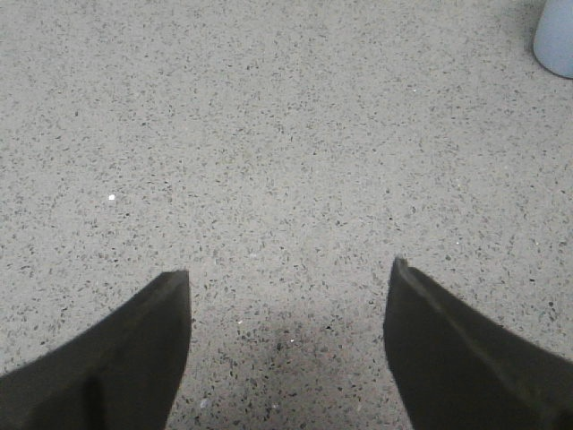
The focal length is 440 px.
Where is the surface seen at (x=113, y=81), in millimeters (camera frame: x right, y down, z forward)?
(-129, -84, 327)

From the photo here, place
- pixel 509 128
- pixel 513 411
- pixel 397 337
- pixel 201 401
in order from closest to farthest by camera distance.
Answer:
pixel 513 411, pixel 397 337, pixel 201 401, pixel 509 128

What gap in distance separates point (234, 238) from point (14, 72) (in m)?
0.22

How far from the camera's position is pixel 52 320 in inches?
9.59

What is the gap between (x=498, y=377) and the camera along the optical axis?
0.07 meters

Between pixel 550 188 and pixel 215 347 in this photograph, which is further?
pixel 550 188

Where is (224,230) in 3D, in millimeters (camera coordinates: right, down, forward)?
(-39, 22, 271)

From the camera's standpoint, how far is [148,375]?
0.09m

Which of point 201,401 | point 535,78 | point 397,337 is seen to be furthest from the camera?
point 535,78

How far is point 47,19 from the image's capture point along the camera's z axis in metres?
0.36

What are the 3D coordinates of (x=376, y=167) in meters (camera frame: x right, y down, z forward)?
(0.060, -0.018, 0.295)

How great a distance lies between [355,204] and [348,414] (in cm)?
12.0

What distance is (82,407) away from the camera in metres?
0.07

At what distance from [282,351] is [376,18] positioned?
27.3 centimetres

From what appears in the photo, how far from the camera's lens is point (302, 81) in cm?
33.0

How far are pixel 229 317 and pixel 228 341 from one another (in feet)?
0.04

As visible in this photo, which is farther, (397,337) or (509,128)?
(509,128)

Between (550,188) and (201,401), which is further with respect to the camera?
(550,188)

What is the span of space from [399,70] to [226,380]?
24.9cm

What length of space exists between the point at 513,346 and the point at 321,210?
0.20 metres

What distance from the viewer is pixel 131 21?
358 mm

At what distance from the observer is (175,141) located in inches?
11.90

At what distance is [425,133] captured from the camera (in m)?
0.31
